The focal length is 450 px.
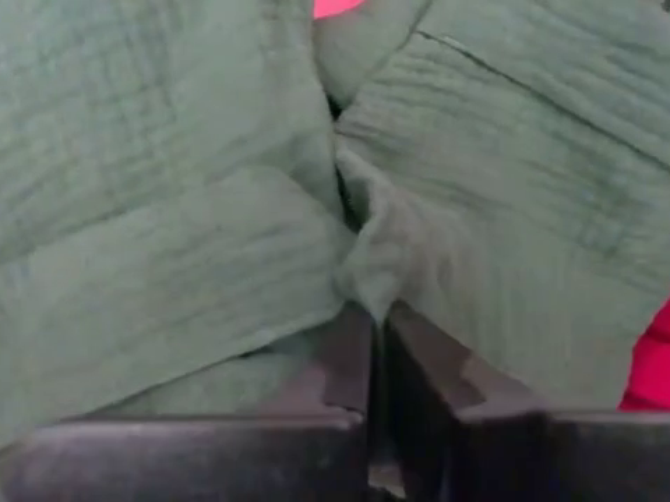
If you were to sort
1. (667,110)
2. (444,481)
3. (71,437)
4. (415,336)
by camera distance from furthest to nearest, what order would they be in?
(667,110)
(415,336)
(444,481)
(71,437)

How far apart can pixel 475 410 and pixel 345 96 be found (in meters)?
0.113

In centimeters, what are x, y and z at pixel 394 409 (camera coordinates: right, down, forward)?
(1.2, 3.1, 8.8)

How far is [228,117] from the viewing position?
116 millimetres

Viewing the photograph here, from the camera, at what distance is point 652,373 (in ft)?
0.566

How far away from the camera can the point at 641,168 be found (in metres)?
0.149

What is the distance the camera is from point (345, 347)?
78 mm

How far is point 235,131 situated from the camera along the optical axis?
11.5 centimetres

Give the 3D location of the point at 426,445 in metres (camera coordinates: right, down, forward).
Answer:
(0.014, 0.030, 0.070)

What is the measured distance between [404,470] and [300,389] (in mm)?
33

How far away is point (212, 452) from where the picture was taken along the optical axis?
34 millimetres

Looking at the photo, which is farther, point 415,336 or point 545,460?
point 415,336

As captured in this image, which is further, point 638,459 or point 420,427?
point 420,427

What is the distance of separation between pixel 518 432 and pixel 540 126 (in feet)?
0.430

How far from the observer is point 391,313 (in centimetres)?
9.6

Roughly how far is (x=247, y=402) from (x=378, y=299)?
38 mm

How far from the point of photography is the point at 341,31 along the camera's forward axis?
0.474ft

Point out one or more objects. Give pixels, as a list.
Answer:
- dark green garment [158,239]
